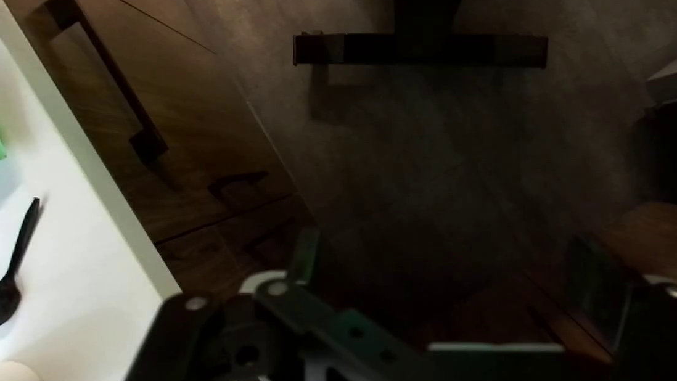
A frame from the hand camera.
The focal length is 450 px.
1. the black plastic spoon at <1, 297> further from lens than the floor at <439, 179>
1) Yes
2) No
2)
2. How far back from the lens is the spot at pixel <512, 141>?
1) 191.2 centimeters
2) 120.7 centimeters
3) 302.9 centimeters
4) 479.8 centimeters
2)
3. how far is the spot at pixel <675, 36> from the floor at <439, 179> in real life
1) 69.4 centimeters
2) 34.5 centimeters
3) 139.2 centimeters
1)
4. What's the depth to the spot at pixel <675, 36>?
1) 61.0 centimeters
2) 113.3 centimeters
2)
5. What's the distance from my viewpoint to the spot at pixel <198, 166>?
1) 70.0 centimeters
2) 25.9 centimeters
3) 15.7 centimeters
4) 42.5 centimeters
1)
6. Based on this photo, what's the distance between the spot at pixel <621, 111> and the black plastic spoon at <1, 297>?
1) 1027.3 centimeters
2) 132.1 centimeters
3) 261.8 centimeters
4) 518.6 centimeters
2)
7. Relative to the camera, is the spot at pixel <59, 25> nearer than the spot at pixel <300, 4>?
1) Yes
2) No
1)
